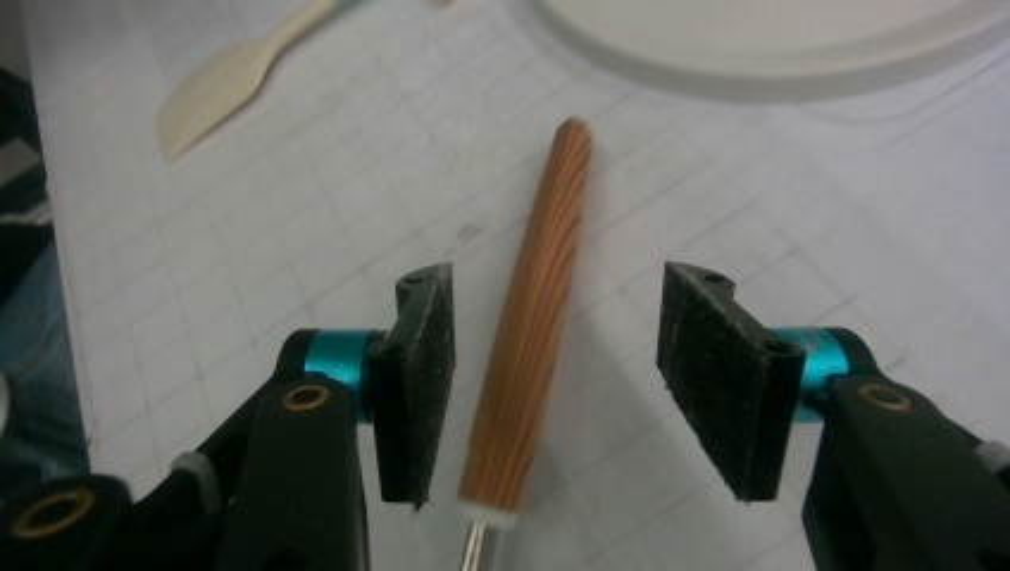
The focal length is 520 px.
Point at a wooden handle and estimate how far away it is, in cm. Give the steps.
Position in the image: (532, 324)
Opposite edges: (504, 308), (562, 321)
Size in pixels = sqrt((562 - 504)^2 + (321 - 308)^2) = 59 px
True size ≈ 1.7 cm
Distance = focal length * true size / size in pixels = 520 * 1.7 / 59 = 15.0 cm
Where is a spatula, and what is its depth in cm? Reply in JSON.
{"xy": [220, 86], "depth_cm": 24.0}
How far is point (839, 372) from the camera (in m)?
0.076
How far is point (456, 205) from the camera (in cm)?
18.6
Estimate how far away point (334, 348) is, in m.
0.080
